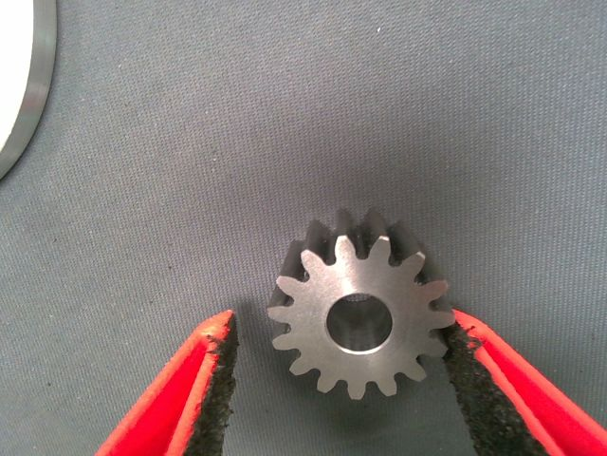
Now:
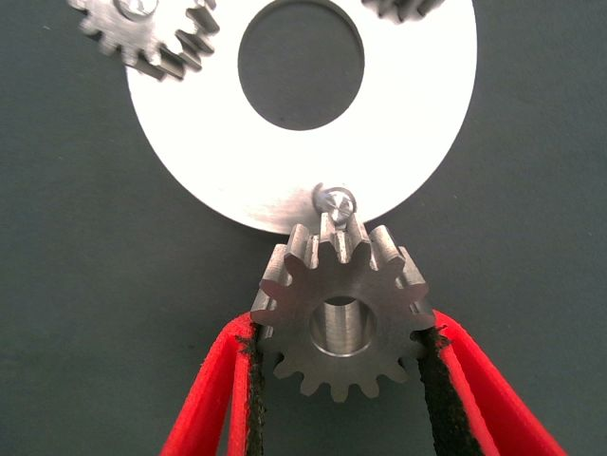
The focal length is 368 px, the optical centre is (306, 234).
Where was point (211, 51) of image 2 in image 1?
out of view
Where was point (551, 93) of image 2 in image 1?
out of view
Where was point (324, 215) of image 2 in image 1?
moved
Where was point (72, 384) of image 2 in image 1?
out of view
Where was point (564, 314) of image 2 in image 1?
[413, 192]
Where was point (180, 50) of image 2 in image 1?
out of view
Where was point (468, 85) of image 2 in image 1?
out of view
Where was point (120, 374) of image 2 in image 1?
out of view
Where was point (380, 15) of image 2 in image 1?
out of view
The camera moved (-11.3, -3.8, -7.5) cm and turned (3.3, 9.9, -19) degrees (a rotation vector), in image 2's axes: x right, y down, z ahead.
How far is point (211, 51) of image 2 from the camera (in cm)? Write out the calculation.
Match in image 1: out of view, so can't triangulate
Depth ≈ 14.4 cm
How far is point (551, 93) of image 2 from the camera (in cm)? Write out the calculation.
Match in image 1: out of view, so can't triangulate
Depth ≈ 15.5 cm
